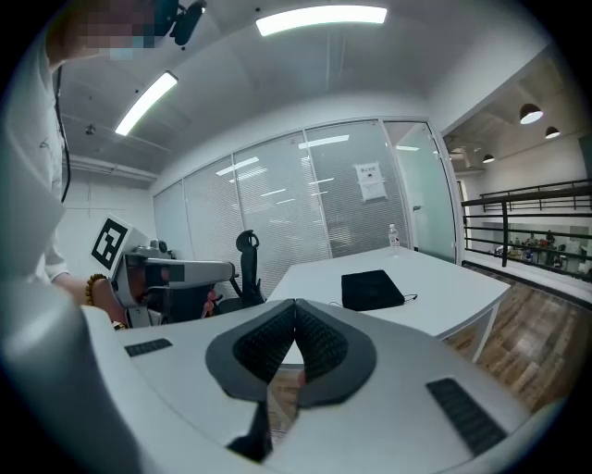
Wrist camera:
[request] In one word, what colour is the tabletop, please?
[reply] White
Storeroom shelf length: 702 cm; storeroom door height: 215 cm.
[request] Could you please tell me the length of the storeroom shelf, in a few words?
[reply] 702 cm
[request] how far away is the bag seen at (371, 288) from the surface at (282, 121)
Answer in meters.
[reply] ~2.19 m
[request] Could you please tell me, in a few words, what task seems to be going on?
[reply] Possibly handling the item on the table
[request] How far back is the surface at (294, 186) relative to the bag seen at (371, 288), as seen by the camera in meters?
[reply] ~1.14 m
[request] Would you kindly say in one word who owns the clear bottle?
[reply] Unknown
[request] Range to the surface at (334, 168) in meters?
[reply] ~1.60 m
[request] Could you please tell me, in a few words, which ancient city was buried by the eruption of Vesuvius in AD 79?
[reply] Pompeii
